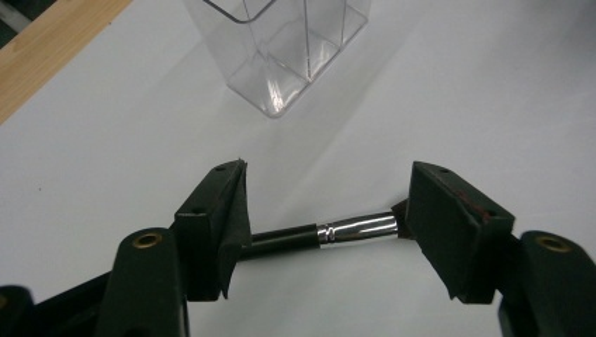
length (the chrome ferrule at [346, 232]): 5 cm
distance from camera to the chrome ferrule at [346, 232]: 19 cm
camera-to-organiser at [274, 38] distance: 17 cm
line length the organiser at [274, 38] to the chrome ferrule at [346, 232]: 12 cm
